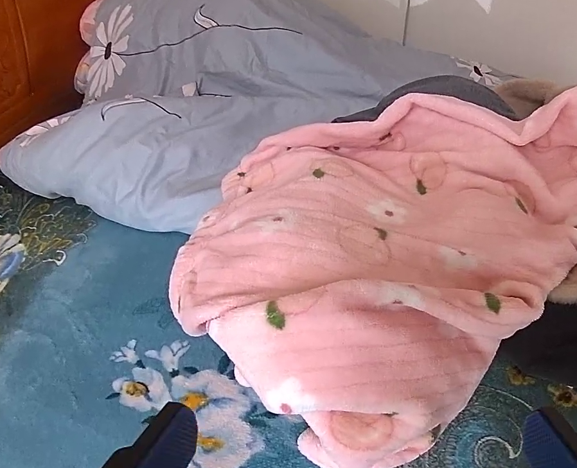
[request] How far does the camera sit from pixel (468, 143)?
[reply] 33.5 centimeters
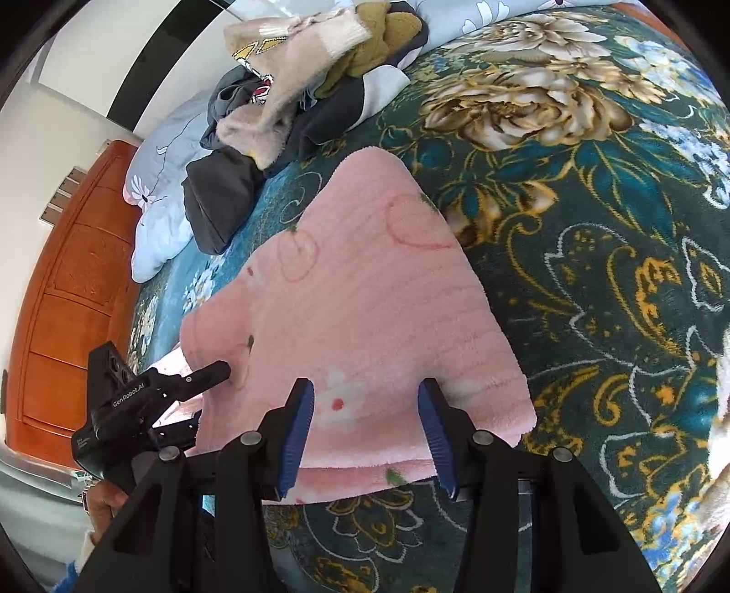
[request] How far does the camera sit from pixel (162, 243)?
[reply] 63.4 centimeters
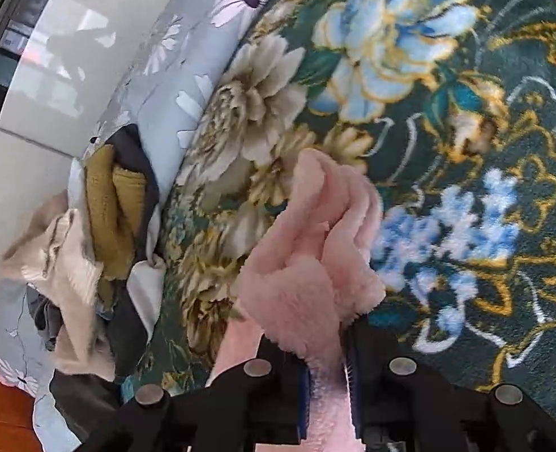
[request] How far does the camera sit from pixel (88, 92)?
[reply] 141.3 centimeters
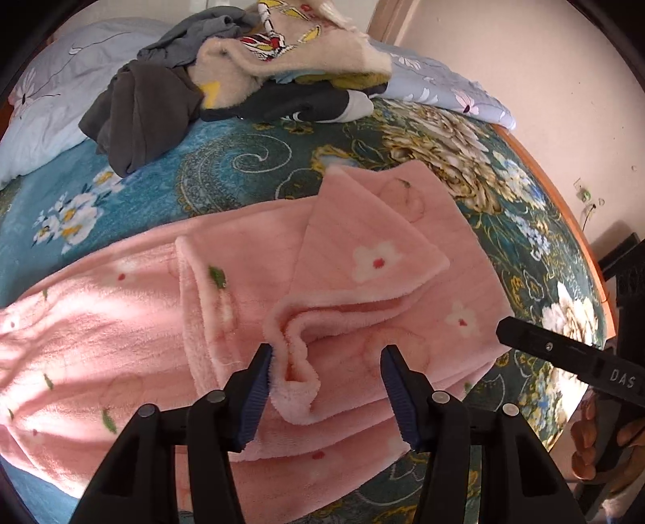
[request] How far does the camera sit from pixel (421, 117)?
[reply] 42.6 centimeters
